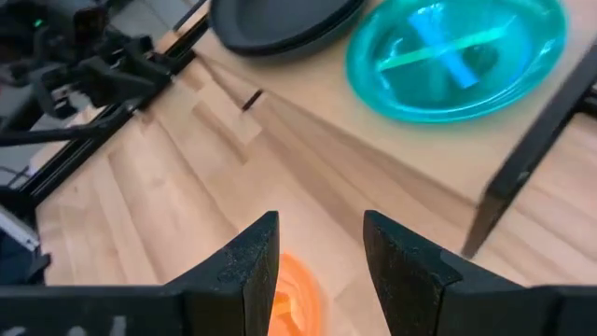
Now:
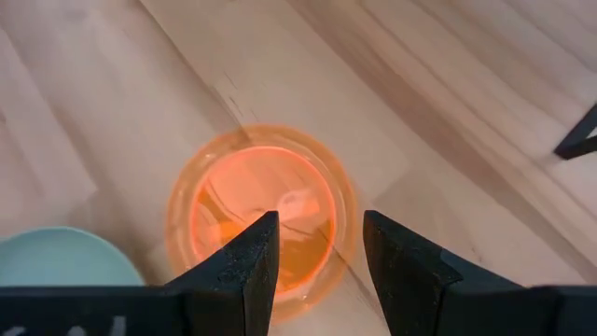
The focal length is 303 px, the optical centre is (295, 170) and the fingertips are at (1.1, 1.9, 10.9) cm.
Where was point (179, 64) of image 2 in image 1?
[214, 211]
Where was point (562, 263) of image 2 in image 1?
out of view
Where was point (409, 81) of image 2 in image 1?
[356, 210]
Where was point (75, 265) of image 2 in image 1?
out of view
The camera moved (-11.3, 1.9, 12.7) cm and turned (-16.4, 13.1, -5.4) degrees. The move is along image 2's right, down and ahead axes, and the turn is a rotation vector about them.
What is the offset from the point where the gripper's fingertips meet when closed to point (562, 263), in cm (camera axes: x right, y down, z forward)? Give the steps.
In image 1: out of view, so can't triangulate
Estimated depth ≈ 21.9 cm
Right of the camera ≈ 19.6 cm
Down from the camera ≈ 6.8 cm
Offset = (right, down, depth) − fingertips = (19.6, 6.8, 21.9) − (1.1, 1.9, 10.9) = (18.5, 4.9, 11.0) cm
Would closing now pinch that exact spot? no
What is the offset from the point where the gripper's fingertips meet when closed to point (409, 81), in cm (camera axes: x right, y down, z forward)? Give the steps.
In image 1: (356, 210)
Lens distortion: small
Without the rotation = (356, 210) rotated by (16.4, -13.1, 5.4) degrees = (286, 125)
Disparity in x = 286 − 409 = -123 px
Pixels from centre = 286 − 295 = -9 px
Depth = (focal length × move right − pixels from centre × move ahead) ÷ disparity = (303 × (-11.3) − (-9) × 12.7) ÷ (-123) = (-3423.9 − (-114.3)) ÷ (-123) = -3309.6 ÷ (-123) = 26.9 cm
Right of the camera = (x − centre x) × depth ÷ focal length = (409 − 295) × 26.9 ÷ 303 = 10.1 cm
Down from the camera = (y − centre y) × depth ÷ focal length = (81 − 170) × 26.9 ÷ 303 = -7.9 cm
Offset = (right, down, depth) − fingertips = (10.1, -7.9, 26.9) − (1.1, 1.9, 10.9) = (9.0, -9.8, 16.0) cm
Would closing now pinch that exact spot? no
